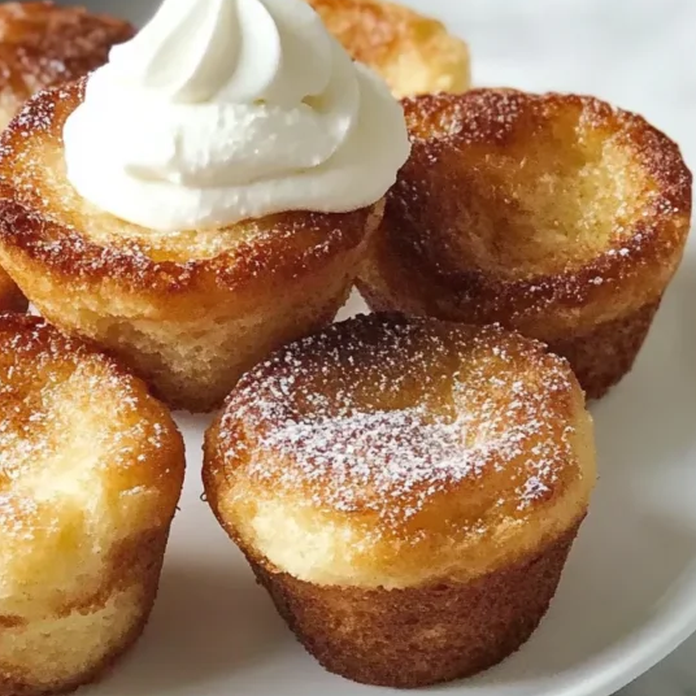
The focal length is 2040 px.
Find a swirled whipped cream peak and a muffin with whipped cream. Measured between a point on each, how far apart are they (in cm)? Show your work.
Swirled whipped cream peak: at (233, 112), depth ≈ 25.5 cm
Muffin with whipped cream: at (199, 185), depth ≈ 25.3 cm
Offset across the image ≈ 1.0 cm
Depth offset = 25.5 - 25.3 = 0.2 cm
Straight-line distance = √(offset across the image² + depth offset²) = √(1.0² + 0.2²) = 1.0 cm
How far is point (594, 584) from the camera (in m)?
0.249
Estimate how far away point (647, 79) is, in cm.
37.6
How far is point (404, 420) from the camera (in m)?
0.244
